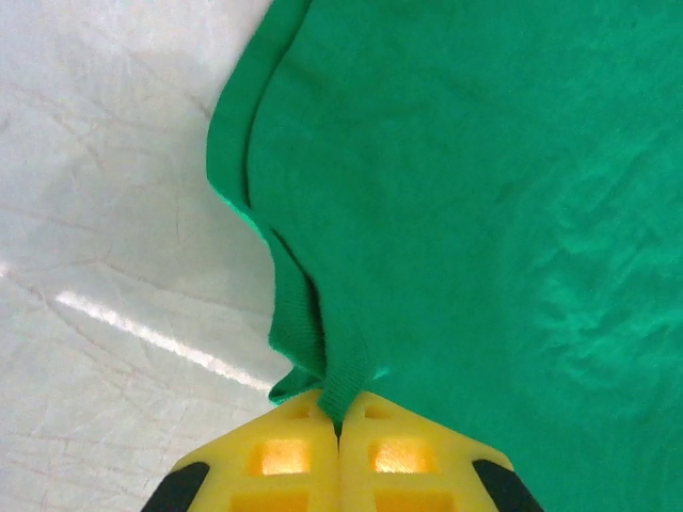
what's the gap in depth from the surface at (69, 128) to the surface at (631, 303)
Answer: 107 millimeters
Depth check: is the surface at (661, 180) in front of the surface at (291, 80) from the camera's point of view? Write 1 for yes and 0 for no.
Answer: 0
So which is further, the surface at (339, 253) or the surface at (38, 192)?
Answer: the surface at (339, 253)
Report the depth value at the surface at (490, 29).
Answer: 145 millimeters
